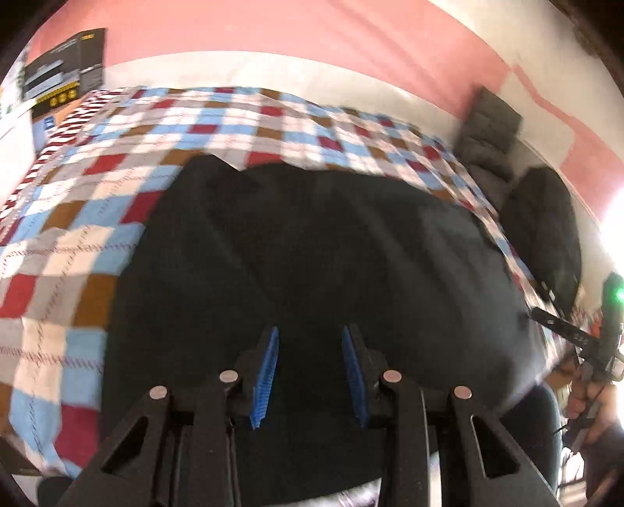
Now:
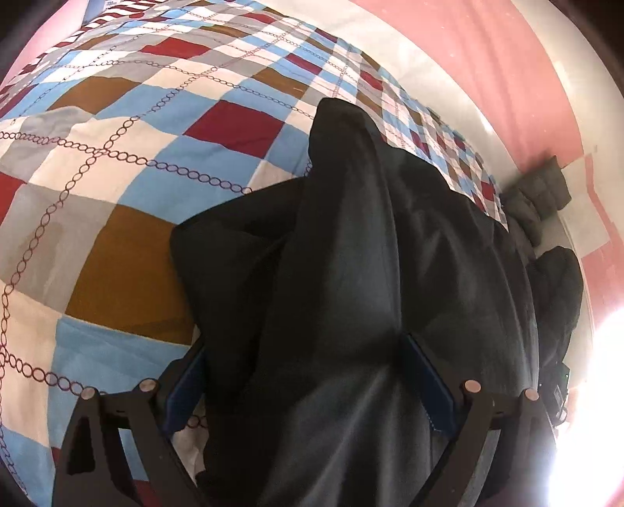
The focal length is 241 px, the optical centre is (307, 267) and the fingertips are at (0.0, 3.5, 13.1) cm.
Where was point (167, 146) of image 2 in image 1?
[110, 235]
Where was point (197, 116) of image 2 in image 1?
[125, 210]
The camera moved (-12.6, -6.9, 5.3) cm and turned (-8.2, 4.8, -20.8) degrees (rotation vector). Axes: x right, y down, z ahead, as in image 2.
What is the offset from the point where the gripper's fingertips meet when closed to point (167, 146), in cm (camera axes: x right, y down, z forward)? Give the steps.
Match in image 1: (110, 235)
Lens distortion: too large to triangulate
Depth by eye ≈ 13.6 cm
Right of the camera ≈ -10.2 cm
Down from the camera ≈ -8.8 cm
From the fingertips = (right, down, depth) − fingertips = (-10.2, -8.8, 13.6) − (0.0, 3.5, 13.1) = (-10.2, -12.3, 0.5) cm
Would closing now pinch that exact spot? no
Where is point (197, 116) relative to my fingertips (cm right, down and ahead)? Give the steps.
Match in image 1: (125, 210)
Lens distortion: too large to triangulate
Depth by eye ≈ 16.1 cm
Right of the camera ≈ -9.5 cm
Down from the camera ≈ -13.0 cm
From the fingertips = (right, down, depth) − fingertips = (-9.5, -13.0, 16.1) − (0.0, 3.5, 13.1) = (-9.5, -16.5, 3.0) cm
Would closing now pinch that exact spot? no
